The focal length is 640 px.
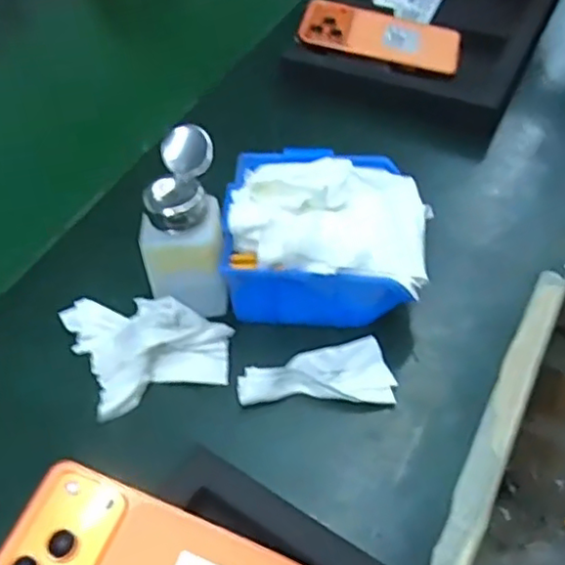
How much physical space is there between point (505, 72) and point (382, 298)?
0.968 feet

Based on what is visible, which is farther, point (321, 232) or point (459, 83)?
point (459, 83)

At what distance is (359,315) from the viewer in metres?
0.453

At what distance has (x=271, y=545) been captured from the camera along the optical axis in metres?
0.353

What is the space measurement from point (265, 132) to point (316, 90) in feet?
0.230

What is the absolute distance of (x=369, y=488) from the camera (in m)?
0.405

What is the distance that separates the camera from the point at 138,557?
339 millimetres

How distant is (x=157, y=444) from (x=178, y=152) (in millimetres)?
188

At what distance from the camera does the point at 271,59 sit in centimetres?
65.3

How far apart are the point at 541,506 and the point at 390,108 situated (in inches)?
22.36

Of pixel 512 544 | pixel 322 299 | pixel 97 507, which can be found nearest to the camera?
pixel 97 507

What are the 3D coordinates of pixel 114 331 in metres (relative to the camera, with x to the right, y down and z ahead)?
(-0.119, 0.035, 0.458)

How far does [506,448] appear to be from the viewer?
1.330 feet

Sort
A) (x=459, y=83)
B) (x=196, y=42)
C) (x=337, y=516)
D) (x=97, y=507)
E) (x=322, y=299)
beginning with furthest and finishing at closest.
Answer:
(x=196, y=42)
(x=459, y=83)
(x=322, y=299)
(x=337, y=516)
(x=97, y=507)

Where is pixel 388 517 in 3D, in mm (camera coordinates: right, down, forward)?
(64, 143, 390)

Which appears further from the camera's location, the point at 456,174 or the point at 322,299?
the point at 456,174

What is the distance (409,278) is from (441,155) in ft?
0.773

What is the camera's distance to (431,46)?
0.641 m

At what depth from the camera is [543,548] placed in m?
0.805

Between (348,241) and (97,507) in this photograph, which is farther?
(348,241)

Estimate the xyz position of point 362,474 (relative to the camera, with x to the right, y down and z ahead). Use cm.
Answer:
(5.1, 12.3, 41.0)

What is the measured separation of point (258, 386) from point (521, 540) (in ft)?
1.858

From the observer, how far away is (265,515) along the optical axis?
14.19 inches
